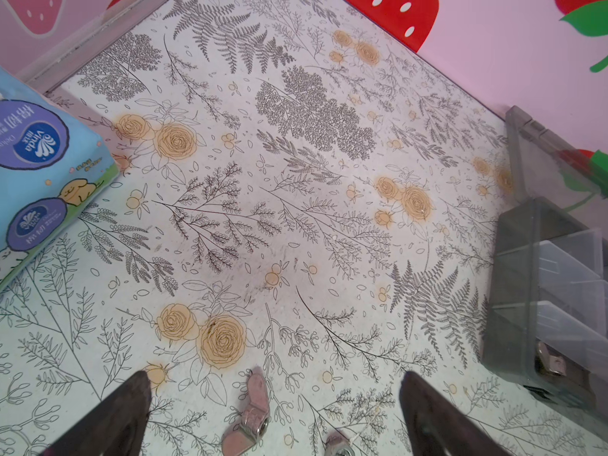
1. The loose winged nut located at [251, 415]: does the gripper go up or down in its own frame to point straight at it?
down
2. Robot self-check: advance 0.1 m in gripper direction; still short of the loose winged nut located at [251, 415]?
no
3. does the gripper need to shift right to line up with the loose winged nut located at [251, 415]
no
